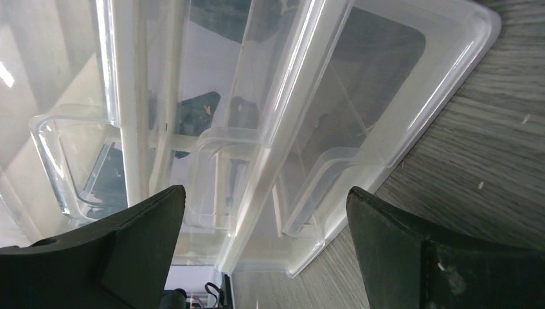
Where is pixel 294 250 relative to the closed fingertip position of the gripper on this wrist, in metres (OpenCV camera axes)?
(0.024, 0.059, 0.083)

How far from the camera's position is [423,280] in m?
0.07

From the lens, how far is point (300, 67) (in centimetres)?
10.9

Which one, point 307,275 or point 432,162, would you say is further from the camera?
point 307,275

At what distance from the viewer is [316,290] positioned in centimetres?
22.2

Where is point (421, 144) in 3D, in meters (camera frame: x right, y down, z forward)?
(0.077, -0.007, 0.139)

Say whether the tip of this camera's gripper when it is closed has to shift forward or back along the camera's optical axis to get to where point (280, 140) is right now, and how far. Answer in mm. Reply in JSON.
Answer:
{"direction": "back", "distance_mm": 20}

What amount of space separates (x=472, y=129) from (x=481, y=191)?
0.03 metres

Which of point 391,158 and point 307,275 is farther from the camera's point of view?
point 307,275

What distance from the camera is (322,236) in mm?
211

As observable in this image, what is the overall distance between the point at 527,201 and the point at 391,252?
0.05m

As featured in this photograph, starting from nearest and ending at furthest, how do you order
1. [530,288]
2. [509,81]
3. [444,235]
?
1. [530,288]
2. [444,235]
3. [509,81]

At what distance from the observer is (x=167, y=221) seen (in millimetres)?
125

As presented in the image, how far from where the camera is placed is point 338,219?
19.5 centimetres

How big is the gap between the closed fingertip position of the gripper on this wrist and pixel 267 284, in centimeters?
23.4

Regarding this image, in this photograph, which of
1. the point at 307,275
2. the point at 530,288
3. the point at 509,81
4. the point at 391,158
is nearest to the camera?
the point at 530,288

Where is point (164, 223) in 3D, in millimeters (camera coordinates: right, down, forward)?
(-46, 28, 121)

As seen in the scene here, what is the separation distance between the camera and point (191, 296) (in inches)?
22.61

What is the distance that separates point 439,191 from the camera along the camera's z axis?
12.5 centimetres

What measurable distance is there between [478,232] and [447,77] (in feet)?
0.22

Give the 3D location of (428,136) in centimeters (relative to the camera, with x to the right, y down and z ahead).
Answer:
(7.8, -1.1, 13.6)

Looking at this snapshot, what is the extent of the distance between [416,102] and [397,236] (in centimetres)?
8.1

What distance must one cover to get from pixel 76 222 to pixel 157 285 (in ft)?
0.40

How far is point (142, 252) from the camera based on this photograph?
0.332 ft

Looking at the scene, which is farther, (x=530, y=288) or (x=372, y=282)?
(x=372, y=282)

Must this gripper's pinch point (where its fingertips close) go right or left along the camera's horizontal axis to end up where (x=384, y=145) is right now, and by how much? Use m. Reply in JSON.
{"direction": "right", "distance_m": 0.068}

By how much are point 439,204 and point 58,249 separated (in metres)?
0.14
